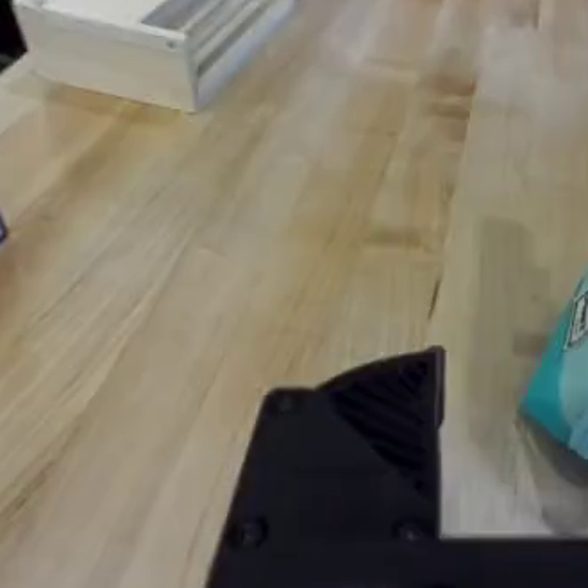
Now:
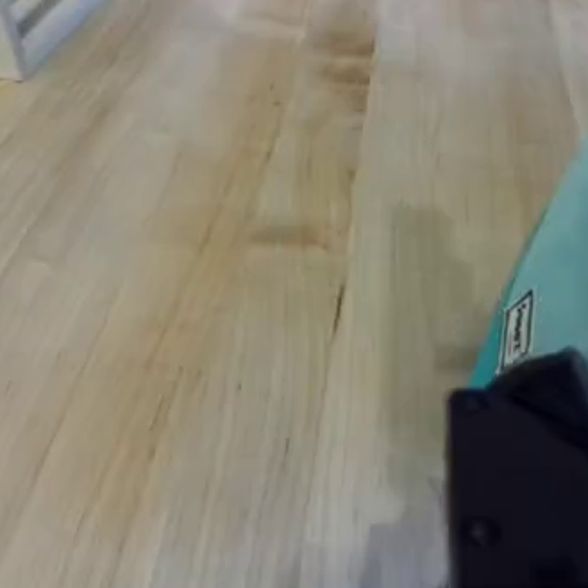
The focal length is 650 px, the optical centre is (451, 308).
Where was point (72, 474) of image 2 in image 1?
[226, 404]
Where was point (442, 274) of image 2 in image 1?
[523, 275]
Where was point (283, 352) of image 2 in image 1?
[388, 329]
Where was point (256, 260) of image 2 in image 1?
[369, 256]
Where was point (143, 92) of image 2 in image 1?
[286, 123]
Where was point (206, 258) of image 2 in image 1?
[330, 253]
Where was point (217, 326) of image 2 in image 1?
[337, 305]
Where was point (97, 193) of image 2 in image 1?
[249, 200]
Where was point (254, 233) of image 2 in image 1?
[369, 235]
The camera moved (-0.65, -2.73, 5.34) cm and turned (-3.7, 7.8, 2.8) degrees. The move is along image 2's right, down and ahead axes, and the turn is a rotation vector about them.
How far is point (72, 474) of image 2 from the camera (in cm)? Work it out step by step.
Same point in image 1: (226, 404)
Lens distortion: small
Without the rotation = (226, 404) rotated by (3.7, -7.8, -2.8) degrees = (128, 379)
Parallax in y = 379 − 474 = -95 px
Pixels from centre = 379 − 308 = 71 px
Depth = (focal length × move down − pixels from centre × move ahead) ÷ parallax = (650 × (-2.73) − 71 × 5.34) ÷ (-95) = (-1774.5 − 379.14) ÷ (-95) = -2153.64 ÷ (-95) = 22.7 cm
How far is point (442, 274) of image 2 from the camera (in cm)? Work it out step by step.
Same point in image 1: (523, 275)
Lens distortion: small
Without the rotation = (523, 275) rotated by (3.7, -7.8, -2.8) degrees = (432, 232)
Parallax in y = 232 − 274 = -42 px
Pixels from centre = 232 − 308 = -76 px
Depth = (focal length × move down − pixels from centre × move ahead) ÷ parallax = (650 × (-2.73) − (-76) × 5.34) ÷ (-42) = (-1774.5 − (-405.84)) ÷ (-42) = -1368.66 ÷ (-42) = 32.6 cm
